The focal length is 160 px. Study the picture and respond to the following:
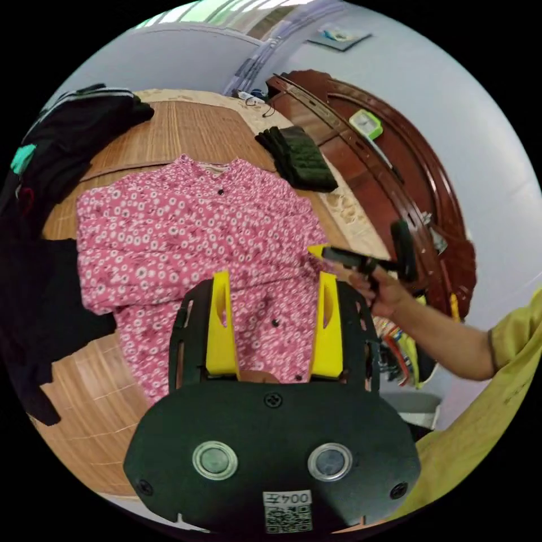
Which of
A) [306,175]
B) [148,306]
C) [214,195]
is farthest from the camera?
[306,175]

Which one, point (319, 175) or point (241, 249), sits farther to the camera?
point (319, 175)

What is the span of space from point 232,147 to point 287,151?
0.766 ft

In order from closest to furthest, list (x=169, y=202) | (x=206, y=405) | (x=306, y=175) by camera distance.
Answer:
(x=206, y=405) → (x=169, y=202) → (x=306, y=175)

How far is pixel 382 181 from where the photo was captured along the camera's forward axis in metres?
0.641

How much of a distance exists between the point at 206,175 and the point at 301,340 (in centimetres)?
46.4

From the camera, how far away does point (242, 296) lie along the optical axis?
297 mm

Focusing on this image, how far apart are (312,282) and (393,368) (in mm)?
792

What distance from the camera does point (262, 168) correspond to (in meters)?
0.525

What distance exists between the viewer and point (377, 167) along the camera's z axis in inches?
24.89

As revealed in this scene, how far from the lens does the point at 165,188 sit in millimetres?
278

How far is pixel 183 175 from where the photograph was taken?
0.307 m

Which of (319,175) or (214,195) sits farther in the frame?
(319,175)

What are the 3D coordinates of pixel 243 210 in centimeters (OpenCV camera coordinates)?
(-6.6, -15.0, 34.3)

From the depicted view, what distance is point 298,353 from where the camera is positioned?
32.0 centimetres

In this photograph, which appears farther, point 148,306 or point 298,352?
point 298,352

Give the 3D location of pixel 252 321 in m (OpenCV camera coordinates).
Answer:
(-0.037, 0.085, 0.291)

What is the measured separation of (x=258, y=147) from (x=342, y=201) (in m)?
0.486

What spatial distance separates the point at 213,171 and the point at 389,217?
0.829 meters

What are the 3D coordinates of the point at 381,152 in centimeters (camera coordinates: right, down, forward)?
(61.4, -69.2, 59.9)

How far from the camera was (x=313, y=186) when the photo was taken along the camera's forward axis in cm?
62.4

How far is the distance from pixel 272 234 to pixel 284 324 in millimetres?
204

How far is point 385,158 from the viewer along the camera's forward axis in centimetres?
60.2
